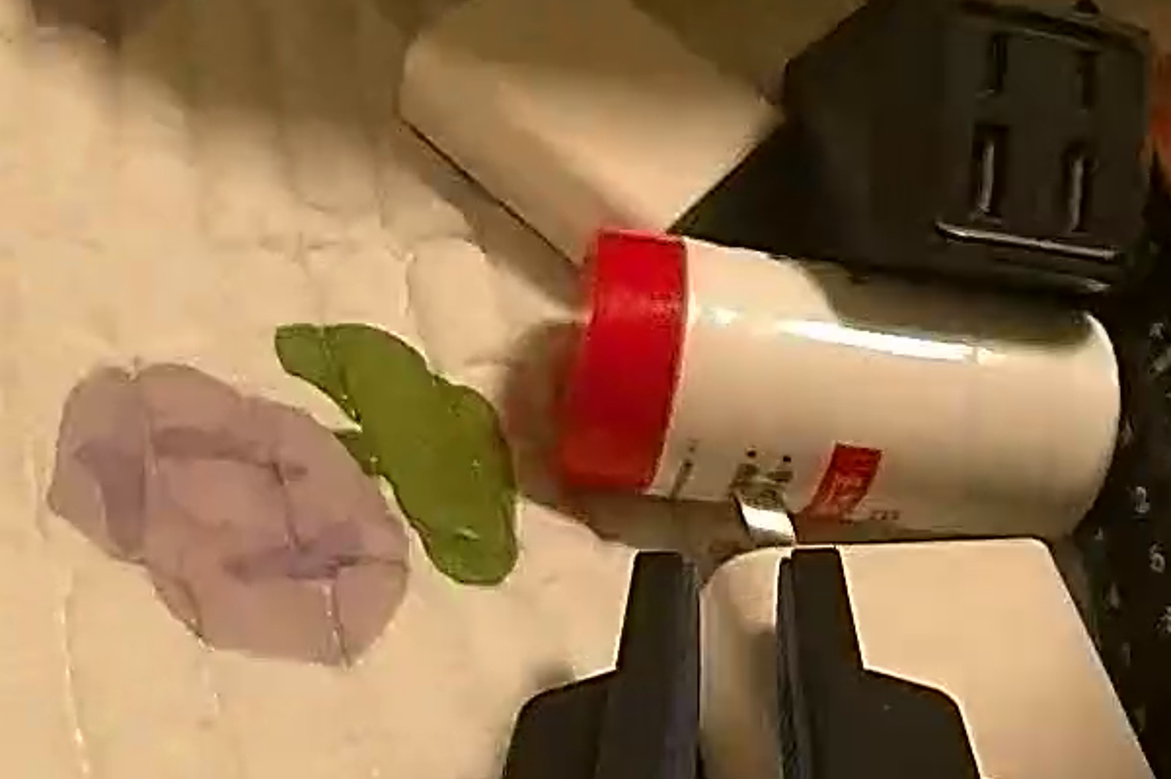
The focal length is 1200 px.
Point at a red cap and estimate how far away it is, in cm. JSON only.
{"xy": [630, 353], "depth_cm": 15.1}
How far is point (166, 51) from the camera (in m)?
0.184
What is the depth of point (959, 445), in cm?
15.9
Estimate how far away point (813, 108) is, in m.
0.173
